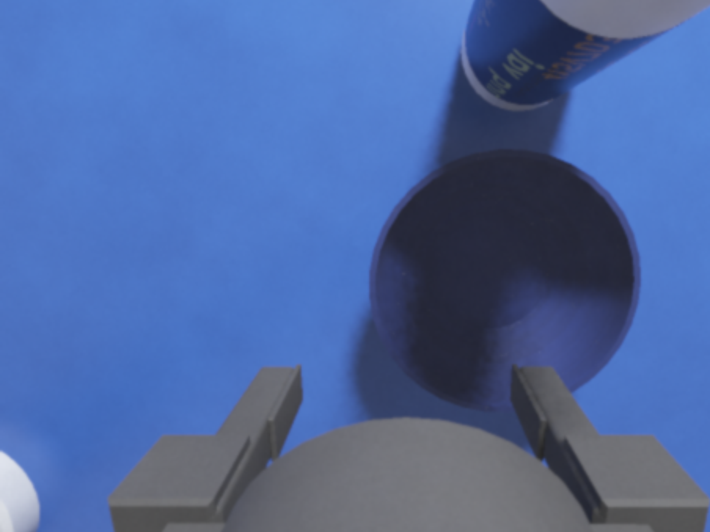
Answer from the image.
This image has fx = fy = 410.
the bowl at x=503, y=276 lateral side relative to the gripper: right
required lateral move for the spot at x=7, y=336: left
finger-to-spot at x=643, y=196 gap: 16.0 cm
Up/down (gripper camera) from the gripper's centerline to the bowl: up
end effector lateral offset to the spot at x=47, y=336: 20.7 cm to the left
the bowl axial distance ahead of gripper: 7.6 cm
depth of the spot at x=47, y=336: 23.8 cm
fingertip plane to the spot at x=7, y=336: 8.2 cm
